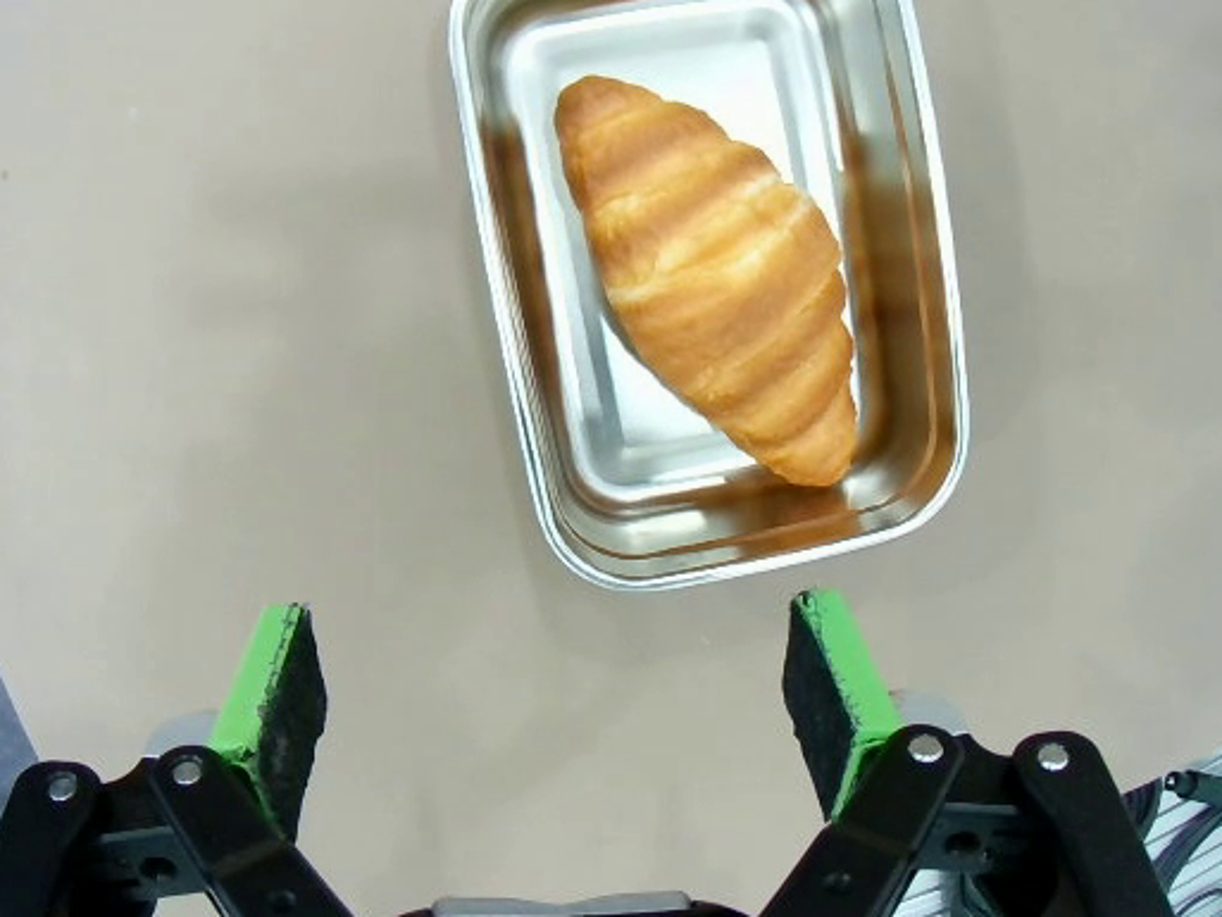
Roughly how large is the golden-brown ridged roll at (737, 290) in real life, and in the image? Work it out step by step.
Actual size ≈ 13.4 cm
Edge pixels: (557, 110), (854, 407)
Apparent size = √((854 − 557)² + (407 − 110)²) = 420 px
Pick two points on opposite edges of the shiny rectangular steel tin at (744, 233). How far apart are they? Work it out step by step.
Actual size ≈ 14.0 cm
Edge pixels: (488, 276), (944, 200)
Apparent size = √((944 − 488)² + (276 − 200)²) = 462 px
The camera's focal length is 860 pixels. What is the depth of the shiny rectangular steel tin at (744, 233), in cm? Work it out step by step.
Distance from the camera = focal length × actual size / apparent size = 860 × 14.0 / 462 = 26.1 cm
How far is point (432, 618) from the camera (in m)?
0.30
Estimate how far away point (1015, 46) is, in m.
0.27
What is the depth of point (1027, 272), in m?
0.29
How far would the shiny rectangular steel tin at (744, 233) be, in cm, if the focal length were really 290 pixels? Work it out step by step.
Distance from the camera = focal length × actual size / apparent size = 290 × 14.0 / 462 = 8.8 cm
